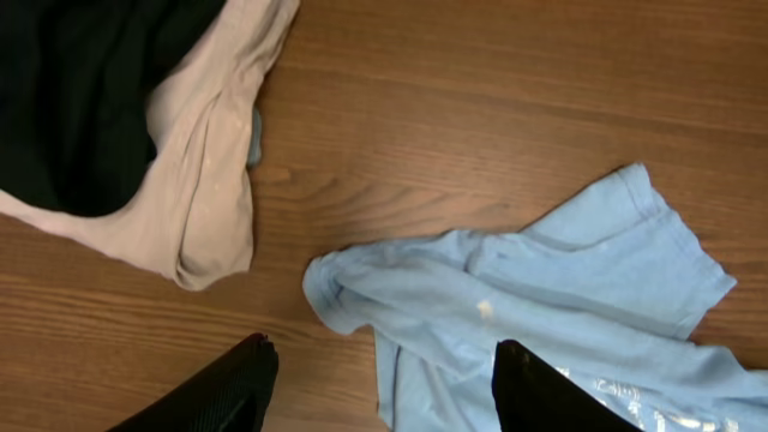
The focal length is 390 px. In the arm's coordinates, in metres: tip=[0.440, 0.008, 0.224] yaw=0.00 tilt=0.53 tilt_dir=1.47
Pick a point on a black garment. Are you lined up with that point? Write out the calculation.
Black garment: at (89, 49)
Spot straight below the gripper: (368, 280)
Gap right in the picture ≈ -0.156 m
Gap up in the picture ≈ 0.132 m
Picture right, in the arm's axes = (cos(yaw), sin(yaw)) = (cos(0.00), sin(0.00)) = (1.000, 0.000)
Picture up, in the arm's axes = (-sin(yaw), cos(yaw)) = (0.000, 1.000)
Move = gap right × picture right + gap up × picture up = -0.156 × (1.000, 0.000) + 0.132 × (0.000, 1.000) = (-0.156, 0.132) m
New position = tip + move = (0.440, 0.008) + (-0.156, 0.132) = (0.284, 0.140) m
Distance to move = √((-0.156)² + 0.132²) = 0.204 m
Lined up (within 0.02 m)? 0.204 ≥ 0.02, so no
